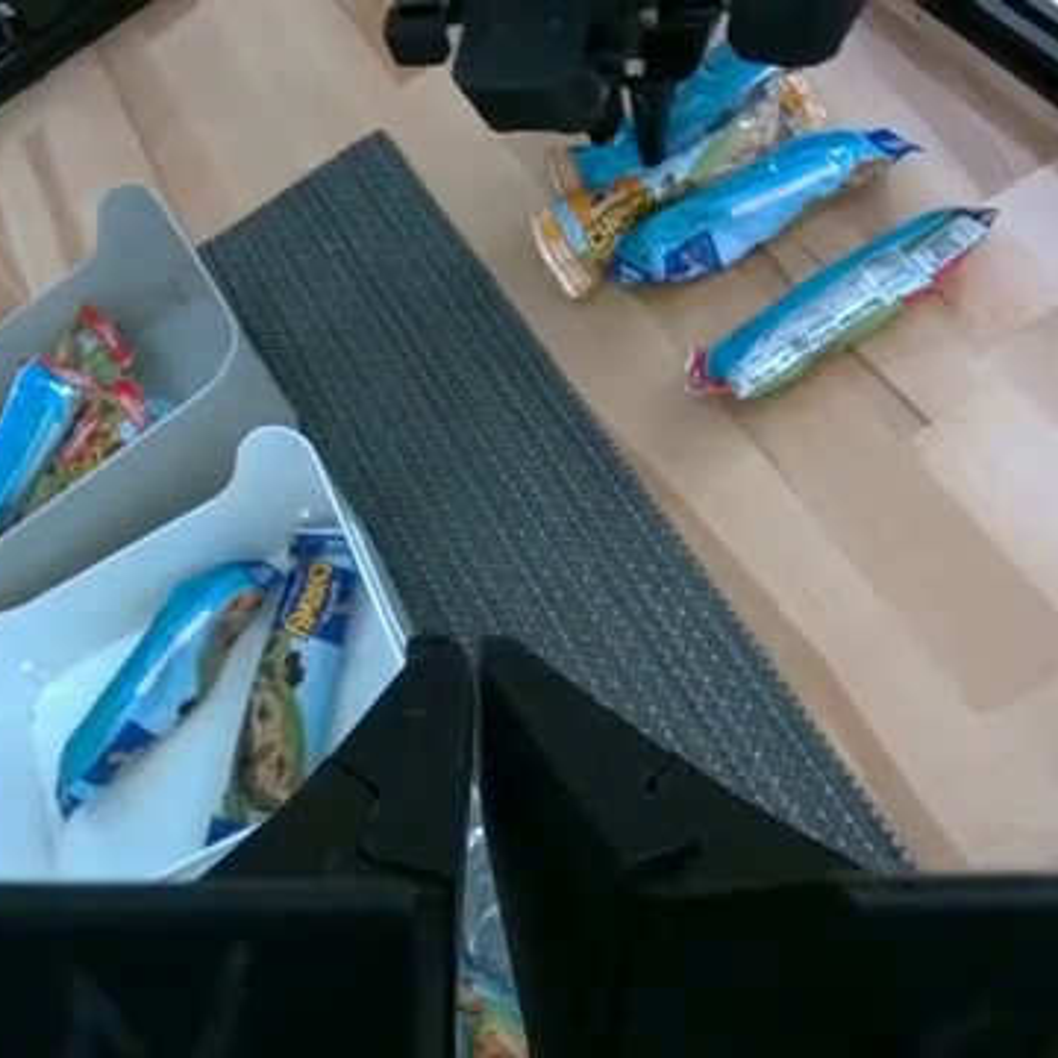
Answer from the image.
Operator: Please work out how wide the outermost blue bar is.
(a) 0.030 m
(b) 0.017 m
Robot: a
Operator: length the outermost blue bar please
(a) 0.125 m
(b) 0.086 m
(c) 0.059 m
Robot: a
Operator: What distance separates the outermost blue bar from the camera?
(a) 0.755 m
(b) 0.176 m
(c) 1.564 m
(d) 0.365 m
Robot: d
